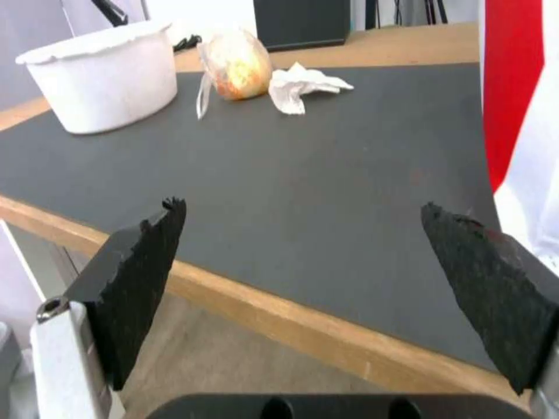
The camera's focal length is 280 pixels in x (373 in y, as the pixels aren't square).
Using depth, how far is the point at (393, 55) from the point at (460, 136)?
1. 1.105 metres
2. 0.546 metres
3. 0.269 metres
4. 2.239 metres
3.
At what distance from the camera does the point at (175, 41) appear?
1. 0.704 metres
2. 0.500 metres
3. 0.991 metres
4. 1.395 metres
3.
Say the depth of the point at (84, 184).
1. 0.713 metres
2. 0.312 metres
3. 0.472 metres
2.
